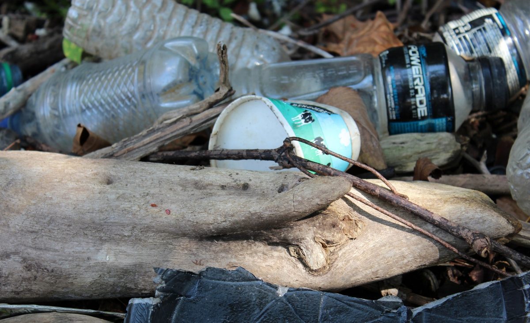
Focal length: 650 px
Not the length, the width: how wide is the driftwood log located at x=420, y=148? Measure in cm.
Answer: 2.8 cm
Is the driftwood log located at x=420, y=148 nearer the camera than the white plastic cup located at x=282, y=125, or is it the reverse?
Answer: the white plastic cup
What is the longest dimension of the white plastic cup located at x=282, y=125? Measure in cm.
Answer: 9.6 cm
